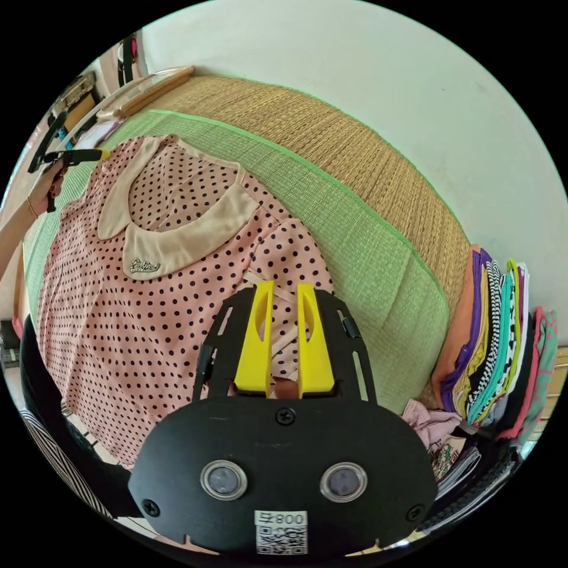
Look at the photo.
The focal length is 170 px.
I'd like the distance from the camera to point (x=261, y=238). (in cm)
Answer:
About 20.2 centimetres
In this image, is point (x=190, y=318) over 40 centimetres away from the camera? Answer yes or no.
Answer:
No
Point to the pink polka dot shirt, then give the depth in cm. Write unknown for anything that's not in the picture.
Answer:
(x=165, y=278), 18.2 centimetres
